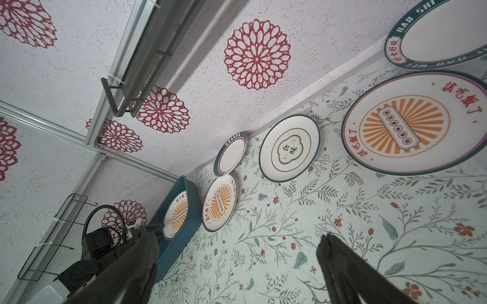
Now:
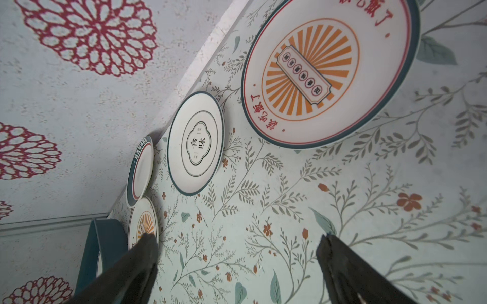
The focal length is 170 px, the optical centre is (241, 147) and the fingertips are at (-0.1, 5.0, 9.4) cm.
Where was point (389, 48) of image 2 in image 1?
[474, 130]
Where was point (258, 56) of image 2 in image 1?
[363, 106]
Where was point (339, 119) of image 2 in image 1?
[421, 163]
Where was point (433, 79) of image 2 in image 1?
out of view
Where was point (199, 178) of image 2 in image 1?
[284, 173]
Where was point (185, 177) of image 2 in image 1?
[272, 170]
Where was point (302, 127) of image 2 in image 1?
[388, 161]
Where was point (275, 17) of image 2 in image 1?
[386, 84]
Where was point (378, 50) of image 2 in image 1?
[465, 129]
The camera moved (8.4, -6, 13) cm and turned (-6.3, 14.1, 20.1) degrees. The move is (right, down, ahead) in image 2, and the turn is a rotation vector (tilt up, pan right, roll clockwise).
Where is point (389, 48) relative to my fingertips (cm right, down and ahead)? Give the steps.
Match in image 1: (474, 130)
Lens distortion: small
Corrected for the turn = (474, 130) rotated by (6.3, -14.1, -20.1) degrees = (371, 60)
Disparity in x = 371 - 389 = -18 px
Pixels from centre = 371 - 241 = 130 px
Depth = (focal length · move right - pixels from centre · move ahead) / disparity = (170 · 8.4 - 130 · 13) / (-18) = (1428 - 1690) / (-18) = -262 / (-18) = 14.6 cm
Right of the camera ≈ 12.7 cm
Down from the camera ≈ -8.0 cm
From the fingertips = (right, down, depth) - fingertips = (12.7, -8.0, 14.6) - (-0.1, 5.0, 9.4) = (12.8, -13.0, 5.2) cm
If I closed now, would that point be between the fingertips? no
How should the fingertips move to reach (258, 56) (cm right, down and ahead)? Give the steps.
Match in image 1: (363, 106)
Lens distortion: small
Corrected for the turn = (363, 106) rotated by (6.3, -14.1, -20.1) degrees = (291, 62)
Disparity in x = 291 - 258 = 33 px
Pixels from centre = 291 - 241 = 50 px
Depth = (focal length · move right - pixels from centre · move ahead) / disparity = (170 · 8.4 - 50 · 13) / 33 = (1428 - 650) / 33 = 778 / 33 = 23.6 cm
Right of the camera ≈ 2.3 cm
Down from the camera ≈ -11.9 cm
From the fingertips = (right, down, depth) - fingertips = (2.3, -11.9, 23.6) - (-0.1, 5.0, 9.4) = (2.4, -16.9, 14.2) cm
If I closed now, would that point be between the fingertips? no
